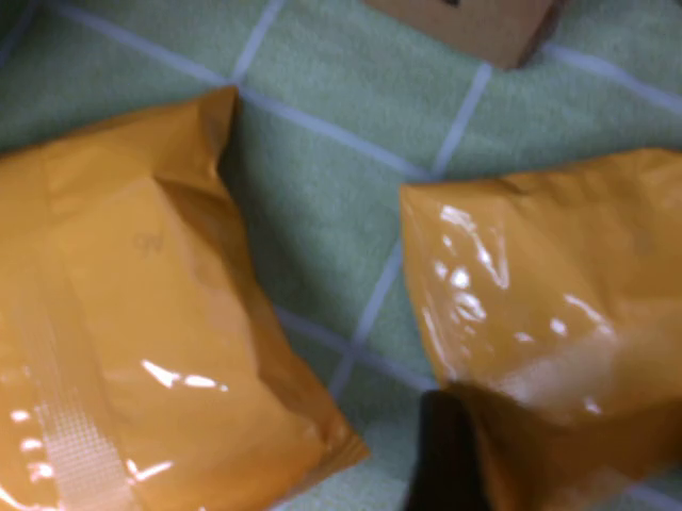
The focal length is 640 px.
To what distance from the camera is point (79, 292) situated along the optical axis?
0.343 feet

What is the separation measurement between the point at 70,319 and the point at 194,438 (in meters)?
0.027

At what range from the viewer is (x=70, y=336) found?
0.103 metres

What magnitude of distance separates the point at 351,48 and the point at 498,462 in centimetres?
9.8

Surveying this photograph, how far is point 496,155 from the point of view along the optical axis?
14.8cm

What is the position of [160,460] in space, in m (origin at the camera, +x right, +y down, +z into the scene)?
(-0.027, 0.029, 0.098)

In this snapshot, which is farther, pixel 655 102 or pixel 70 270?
pixel 655 102

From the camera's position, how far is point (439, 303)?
0.119m

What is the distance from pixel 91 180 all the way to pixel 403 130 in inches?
2.78

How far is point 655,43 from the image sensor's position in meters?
0.158

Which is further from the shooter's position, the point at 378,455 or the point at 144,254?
the point at 378,455

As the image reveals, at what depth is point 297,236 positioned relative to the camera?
141 mm

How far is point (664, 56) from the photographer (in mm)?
157

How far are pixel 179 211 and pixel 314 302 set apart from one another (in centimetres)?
4.0

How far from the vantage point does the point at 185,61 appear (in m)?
0.150

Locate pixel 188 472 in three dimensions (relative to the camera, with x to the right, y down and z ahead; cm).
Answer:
(-2.3, 3.1, 9.8)

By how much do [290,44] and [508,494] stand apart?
0.108 m

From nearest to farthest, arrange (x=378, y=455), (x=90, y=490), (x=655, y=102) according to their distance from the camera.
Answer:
(x=90, y=490) → (x=378, y=455) → (x=655, y=102)

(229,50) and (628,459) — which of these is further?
(229,50)

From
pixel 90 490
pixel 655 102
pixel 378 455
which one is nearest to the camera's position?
pixel 90 490

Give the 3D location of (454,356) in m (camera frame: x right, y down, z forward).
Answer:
(0.021, 0.016, 0.118)

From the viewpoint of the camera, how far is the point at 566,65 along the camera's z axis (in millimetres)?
155

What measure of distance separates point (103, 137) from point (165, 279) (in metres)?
0.030
